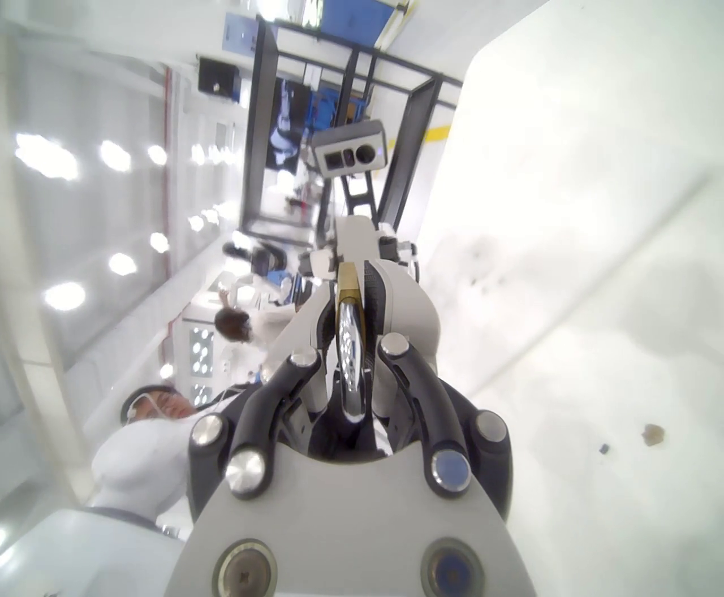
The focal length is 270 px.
Query: I need to know: is the surface at (541, 76) nearer the camera than the padlock near (349, 295) is?
Options: Yes | No
Result: No
Query: Give an estimate of the distance between the surface at (131, 4) and the padlock near (349, 295).
Options: 4.24 meters | 8.52 meters
Result: 4.24 meters
Query: Range to the surface at (310, 94)?
Options: 4.95 meters | 1.04 meters | 1.75 meters | 2.94 meters
Result: 2.94 meters
